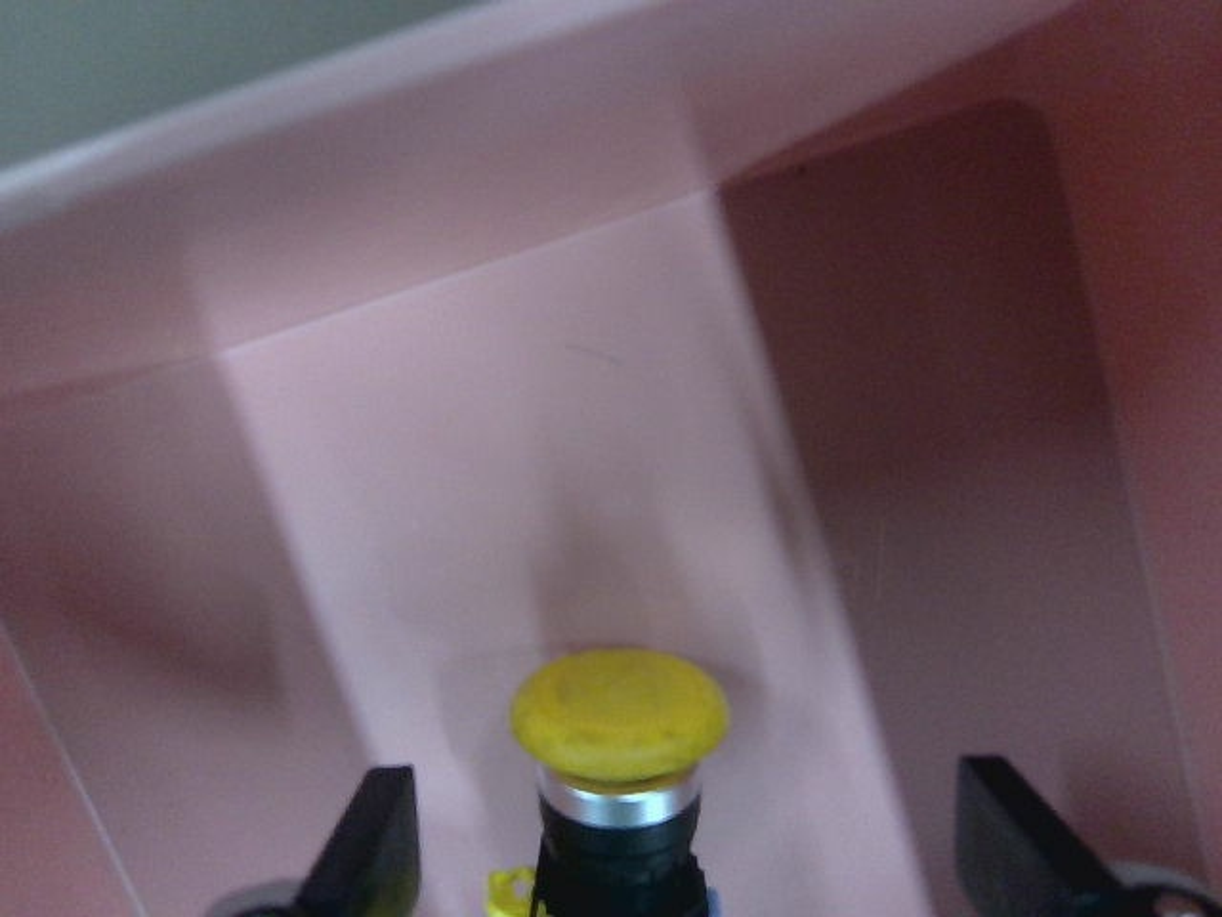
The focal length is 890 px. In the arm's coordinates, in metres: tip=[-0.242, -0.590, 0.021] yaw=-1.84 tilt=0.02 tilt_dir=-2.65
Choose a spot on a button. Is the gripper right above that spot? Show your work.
Button: at (615, 736)
Going straight down, the gripper lands at: (680, 780)
Offset right in the picture ≈ -0.012 m
Offset up in the picture ≈ 0.015 m
Picture right, in the arm's axes = (cos(yaw), sin(yaw)) = (cos(-1.84), sin(-1.84)) = (-0.266, -0.964)
Picture up, in the arm's axes = (-sin(yaw), cos(yaw)) = (0.964, -0.266)
Move = offset right × picture right + offset up × picture up = -0.012 × (-0.266, -0.964) + 0.015 × (0.964, -0.266) = (0.018, 0.008) m
New position = tip + move = (-0.242, -0.590) + (0.018, 0.008) = (-0.224, -0.582) m
Length of the move = √(0.018² + 0.008²) = 0.01970 m
Lined up (within 0.02 m)? 0.01970 < 0.02, so yes
